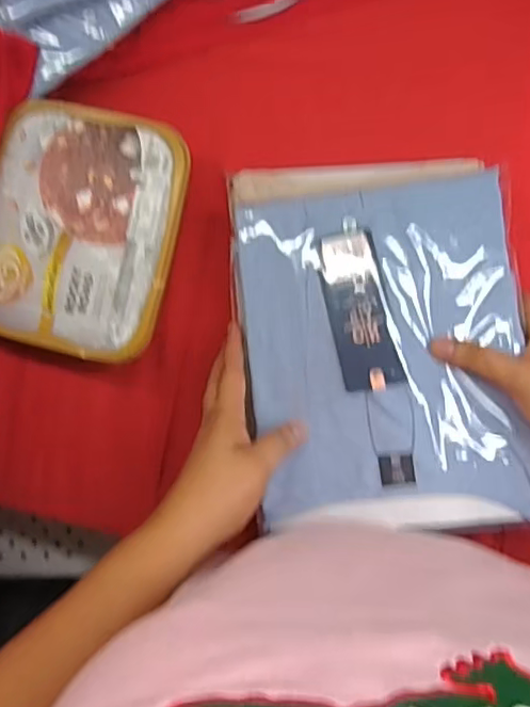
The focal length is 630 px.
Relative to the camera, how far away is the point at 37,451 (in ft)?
1.927

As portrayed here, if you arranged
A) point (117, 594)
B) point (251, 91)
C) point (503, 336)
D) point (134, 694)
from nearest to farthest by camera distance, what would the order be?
1. point (134, 694)
2. point (117, 594)
3. point (503, 336)
4. point (251, 91)

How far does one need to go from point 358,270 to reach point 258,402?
5.22 inches

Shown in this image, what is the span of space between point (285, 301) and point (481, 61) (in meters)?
0.281

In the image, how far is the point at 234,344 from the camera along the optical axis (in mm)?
510

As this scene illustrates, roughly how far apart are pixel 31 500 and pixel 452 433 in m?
0.379

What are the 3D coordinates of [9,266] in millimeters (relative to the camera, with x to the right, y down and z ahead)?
(-216, -75, 507)

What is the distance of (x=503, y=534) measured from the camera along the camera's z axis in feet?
1.842

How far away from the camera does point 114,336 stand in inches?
19.88

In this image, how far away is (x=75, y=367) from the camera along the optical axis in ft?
1.910

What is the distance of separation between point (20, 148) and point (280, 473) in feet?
1.127

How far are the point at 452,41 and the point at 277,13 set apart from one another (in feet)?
0.527

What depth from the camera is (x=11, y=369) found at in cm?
58.4

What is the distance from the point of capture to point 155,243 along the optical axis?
19.69 inches

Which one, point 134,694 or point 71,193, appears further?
point 71,193

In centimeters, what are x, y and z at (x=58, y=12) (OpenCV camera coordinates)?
(-17.6, -29.0, 49.3)

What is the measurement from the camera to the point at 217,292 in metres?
0.574

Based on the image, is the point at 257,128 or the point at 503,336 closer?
the point at 503,336

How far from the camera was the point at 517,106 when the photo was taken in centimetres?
53.5

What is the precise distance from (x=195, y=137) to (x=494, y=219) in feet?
0.882

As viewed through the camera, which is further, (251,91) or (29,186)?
(251,91)

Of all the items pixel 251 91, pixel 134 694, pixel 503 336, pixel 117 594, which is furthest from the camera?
pixel 251 91

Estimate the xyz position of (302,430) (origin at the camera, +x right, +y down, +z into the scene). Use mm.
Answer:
(27, 56, 493)
